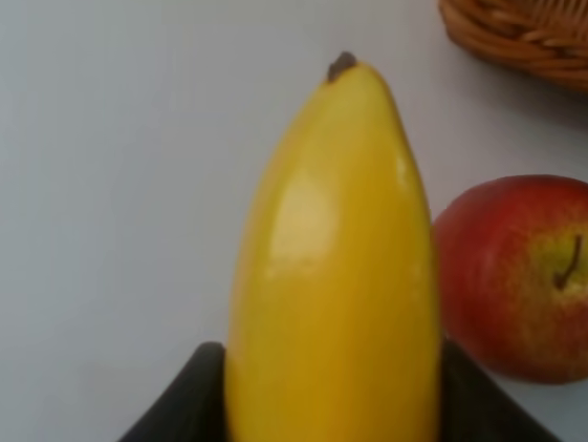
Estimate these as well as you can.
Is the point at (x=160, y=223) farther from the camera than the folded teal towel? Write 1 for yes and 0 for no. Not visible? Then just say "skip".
skip

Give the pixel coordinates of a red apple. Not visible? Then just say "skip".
(x=532, y=271)

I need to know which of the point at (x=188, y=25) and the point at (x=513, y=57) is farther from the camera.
point at (x=188, y=25)

